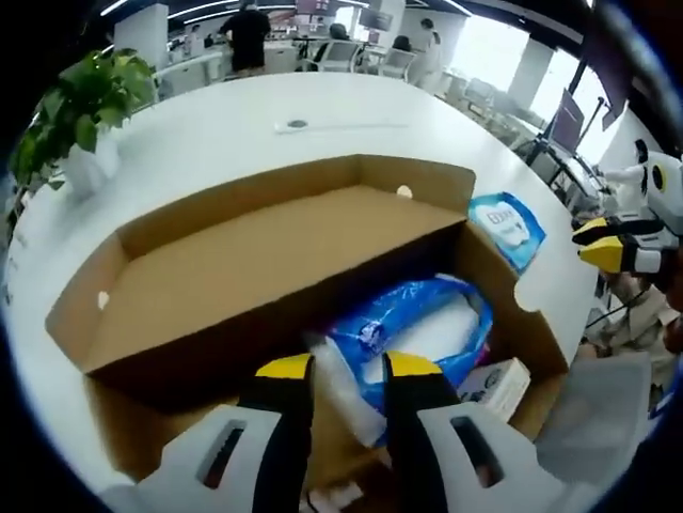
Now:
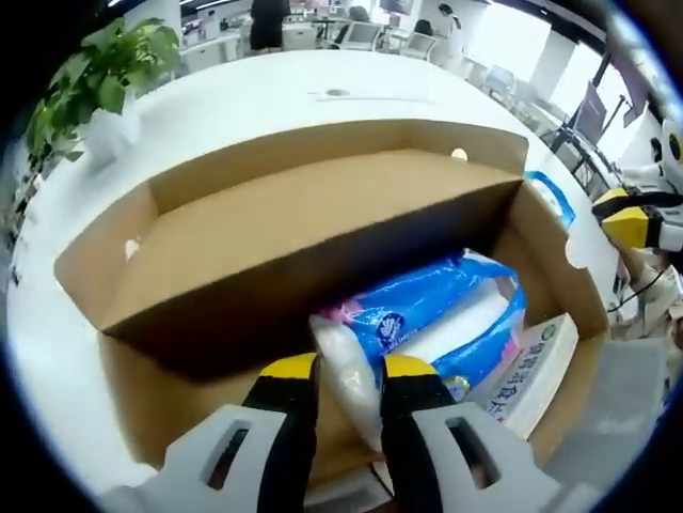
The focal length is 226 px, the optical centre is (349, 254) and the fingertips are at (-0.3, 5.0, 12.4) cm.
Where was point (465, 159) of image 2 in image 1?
[410, 197]
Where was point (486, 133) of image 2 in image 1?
[431, 168]
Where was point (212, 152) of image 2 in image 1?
[180, 199]
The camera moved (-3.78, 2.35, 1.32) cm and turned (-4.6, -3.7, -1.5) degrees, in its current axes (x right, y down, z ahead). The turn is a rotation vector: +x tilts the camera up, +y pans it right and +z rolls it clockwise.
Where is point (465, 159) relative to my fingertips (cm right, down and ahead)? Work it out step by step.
In image 1: (410, 197)
Lens distortion: too large to triangulate
Depth ≈ 19.0 cm
Right of the camera ≈ 11.6 cm
Down from the camera ≈ -9.5 cm
From the fingertips = (right, down, depth) - fingertips = (11.6, -9.5, 19.0) - (-0.3, 5.0, 12.4) = (11.9, -14.5, 6.6) cm
Between the fingers? no
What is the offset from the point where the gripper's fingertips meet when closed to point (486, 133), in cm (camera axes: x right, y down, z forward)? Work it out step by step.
In image 1: (431, 168)
Lens distortion: too large to triangulate
Depth ≈ 16.2 cm
Right of the camera ≈ 12.9 cm
Down from the camera ≈ -11.5 cm
From the fingertips = (right, down, depth) - fingertips = (12.9, -11.5, 16.2) - (-0.3, 5.0, 12.4) = (13.2, -16.5, 3.8) cm
Between the fingers? no
